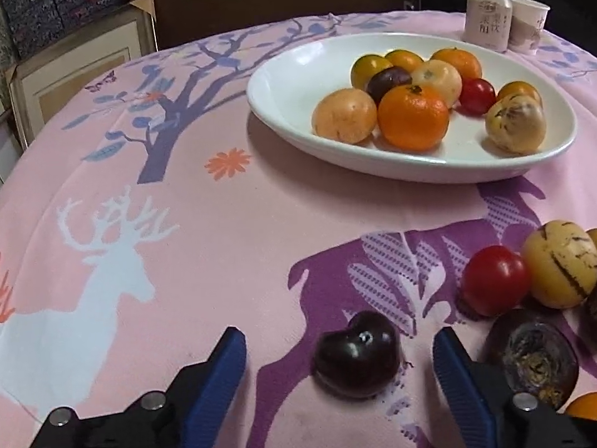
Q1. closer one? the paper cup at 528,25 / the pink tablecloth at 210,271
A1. The pink tablecloth is in front.

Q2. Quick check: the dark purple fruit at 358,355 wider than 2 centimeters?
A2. Yep.

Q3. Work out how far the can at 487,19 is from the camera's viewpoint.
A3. Maybe 35.0 centimeters.

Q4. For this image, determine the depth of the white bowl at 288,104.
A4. 24.4 centimeters or so.

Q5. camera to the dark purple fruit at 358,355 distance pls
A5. Close to 11.3 centimeters.

